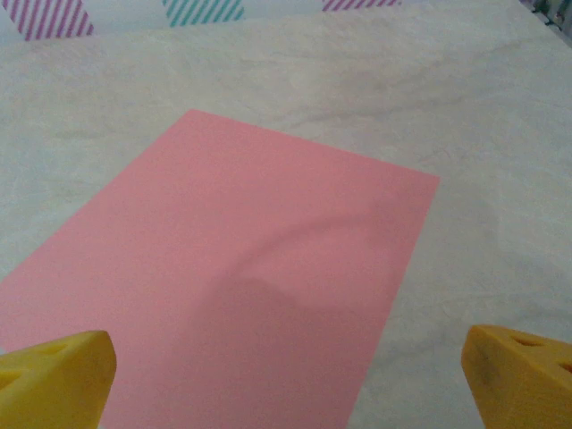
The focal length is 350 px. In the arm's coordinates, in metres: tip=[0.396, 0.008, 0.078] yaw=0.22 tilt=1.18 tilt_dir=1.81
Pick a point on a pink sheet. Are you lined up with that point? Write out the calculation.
Pink sheet: pixel (239, 261)
Going straight down, the gripper lands at: (293, 407)
Offset right in the picture ≈ -0.027 m
Offset up in the picture ≈ 0.071 m
Picture right, in the arm's axes = (cos(yaw), sin(yaw)) = (cos(0.22), sin(0.22)) = (0.976, 0.218)
Picture up, in the arm's axes = (-sin(yaw), cos(yaw)) = (-0.218, 0.976)
Move = offset right × picture right + offset up × picture up = -0.027 × (0.976, 0.218) + 0.071 × (-0.218, 0.976) = (-0.042, 0.063) m
New position = tip + move = (0.396, 0.008) + (-0.042, 0.063) = (0.354, 0.071) m
Distance to move = √((-0.042)² + 0.063²) = 0.076 m
Lined up (within 0.02 m)? 0.076 ≥ 0.02, so no
